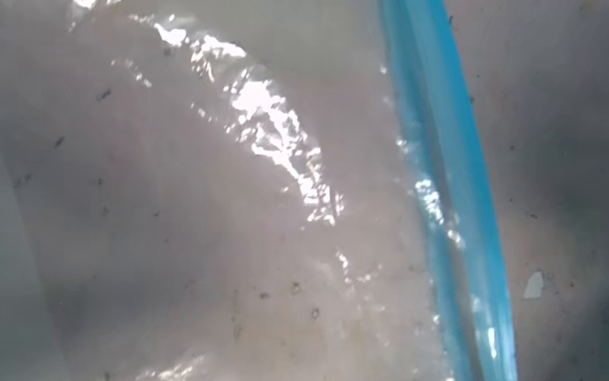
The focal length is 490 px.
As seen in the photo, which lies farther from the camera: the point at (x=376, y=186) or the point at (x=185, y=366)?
the point at (x=376, y=186)

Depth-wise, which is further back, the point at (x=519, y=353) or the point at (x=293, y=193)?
the point at (x=519, y=353)

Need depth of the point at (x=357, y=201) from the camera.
0.171 m

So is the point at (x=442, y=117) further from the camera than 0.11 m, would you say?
yep

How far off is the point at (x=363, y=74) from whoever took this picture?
0.174 m

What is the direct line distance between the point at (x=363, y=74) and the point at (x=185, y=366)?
0.103 m

